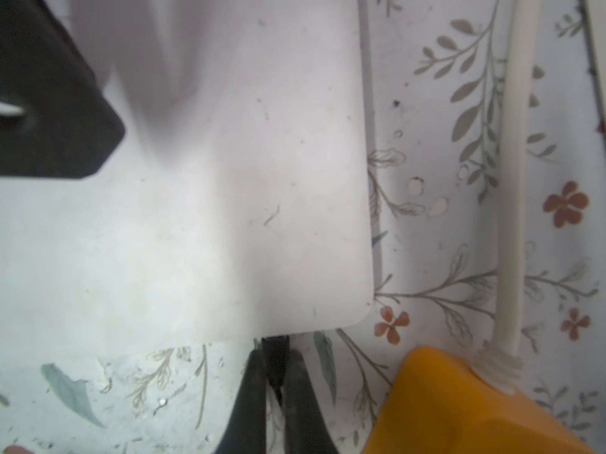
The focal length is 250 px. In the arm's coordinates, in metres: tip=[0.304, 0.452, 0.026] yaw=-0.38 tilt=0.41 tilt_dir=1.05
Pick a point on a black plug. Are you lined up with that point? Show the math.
Black plug: pixel (275, 341)
Where the gripper would land: (276, 362)
Offset right in the image ≈ 0.000 m
Offset up in the image ≈ 0.009 m
Image right, in the arm's axes = (cos(yaw), sin(yaw)) = (cos(-0.38), sin(-0.38)) = (0.929, -0.371)
Image up, in the arm's axes = (-sin(yaw), cos(yaw)) = (0.371, 0.929)
Move = offset right × image right + offset up × image up = 0.000 × (0.929, -0.371) + 0.009 × (0.371, 0.929) = (0.003, 0.008) m
Target = tip + move = (0.304, 0.452) + (0.003, 0.008) = (0.307, 0.460) m
Distance to move = √(0.003² + 0.008²) = 0.009 m
Lined up (within 0.02 m)? 0.009 < 0.02, so yes
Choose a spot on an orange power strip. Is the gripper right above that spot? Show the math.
Orange power strip: pixel (446, 405)
Where the gripper would land: (276, 362)
Offset right in the image ≈ 0.052 m
Offset up in the image ≈ -0.002 m
Image right, in the arm's axes = (cos(yaw), sin(yaw)) = (cos(-0.38), sin(-0.38)) = (0.929, -0.371)
Image up, in the arm's axes = (-sin(yaw), cos(yaw)) = (0.371, 0.929)
Move = offset right × image right + offset up × image up = 0.052 × (0.929, -0.371) + (-0.002) × (0.371, 0.929) = (0.048, -0.021) m
Target = tip + move = (0.304, 0.452) + (0.048, -0.021) = (0.352, 0.431) m
Distance to move = √(0.048² + (-0.021)²) = 0.052 m
Lined up (within 0.02 m)? 0.052 ≥ 0.02, so no
